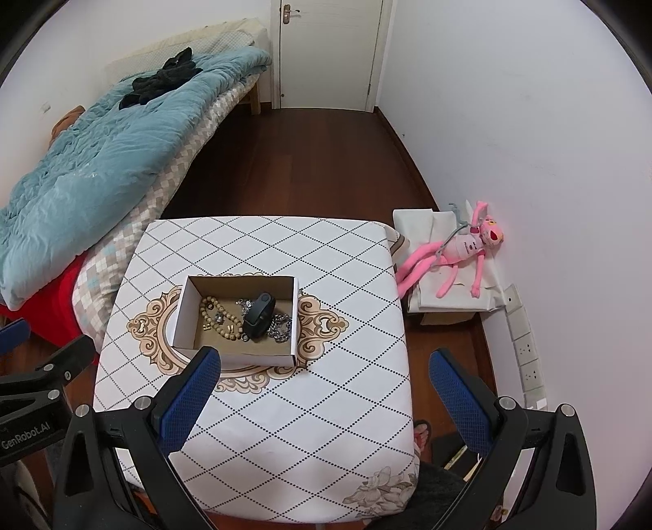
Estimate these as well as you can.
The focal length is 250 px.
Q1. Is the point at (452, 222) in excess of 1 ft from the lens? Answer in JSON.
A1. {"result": true}

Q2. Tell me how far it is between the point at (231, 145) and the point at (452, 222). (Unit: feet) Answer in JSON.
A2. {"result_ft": 4.9}

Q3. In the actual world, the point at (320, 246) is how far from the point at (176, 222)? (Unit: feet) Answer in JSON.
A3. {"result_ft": 1.1}

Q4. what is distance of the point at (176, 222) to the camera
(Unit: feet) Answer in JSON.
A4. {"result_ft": 1.7}

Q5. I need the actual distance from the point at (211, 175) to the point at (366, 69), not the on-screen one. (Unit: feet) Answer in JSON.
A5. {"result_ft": 5.2}

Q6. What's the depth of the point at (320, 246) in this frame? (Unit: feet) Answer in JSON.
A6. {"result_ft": 1.6}

